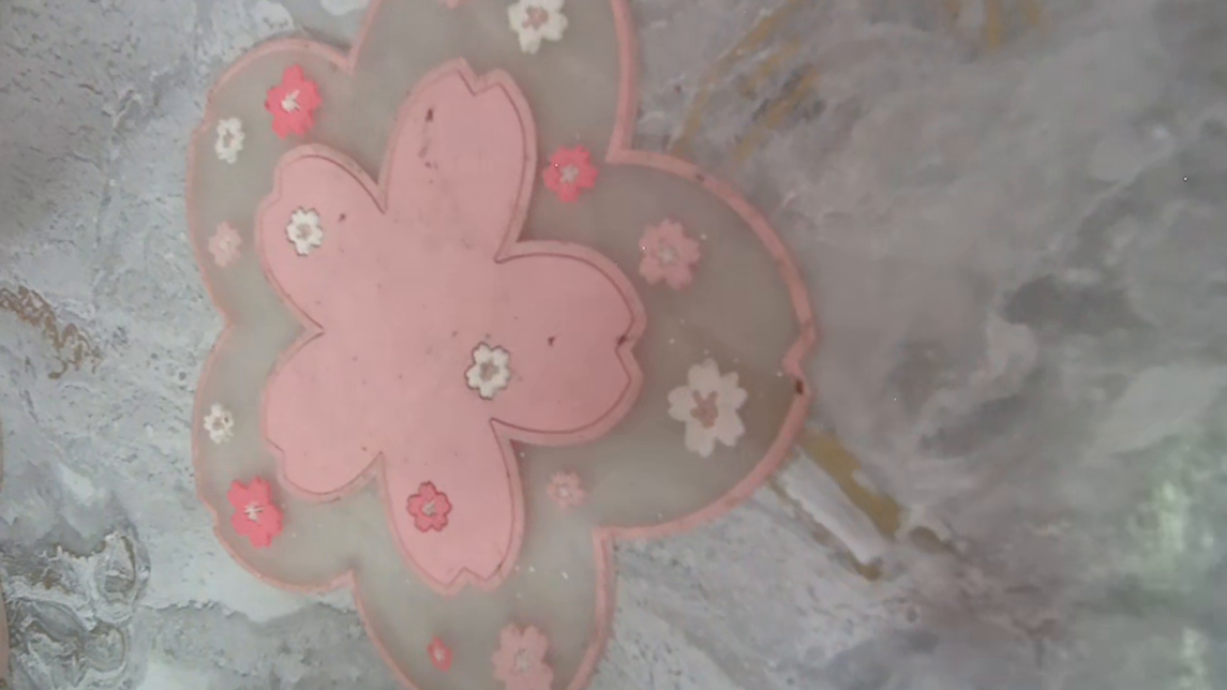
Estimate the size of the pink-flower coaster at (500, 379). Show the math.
Physical span ≈ 13.1 cm
Opposite edges: (269, 43), (616, 537)
Apparent span = √((616 - 269)² + (537 - 43)²) = 604 px
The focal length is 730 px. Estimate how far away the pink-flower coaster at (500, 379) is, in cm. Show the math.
Depth = focal length × physical span / apparent span = 730 × 13.1 / 604 = 15.8 cm
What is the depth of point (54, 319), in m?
0.215
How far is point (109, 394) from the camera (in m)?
0.204
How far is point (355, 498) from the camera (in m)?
0.167
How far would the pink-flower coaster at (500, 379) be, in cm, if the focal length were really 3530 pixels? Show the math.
Depth = focal length × physical span / apparent span = 3530 × 13.1 / 604 = 76.6 cm
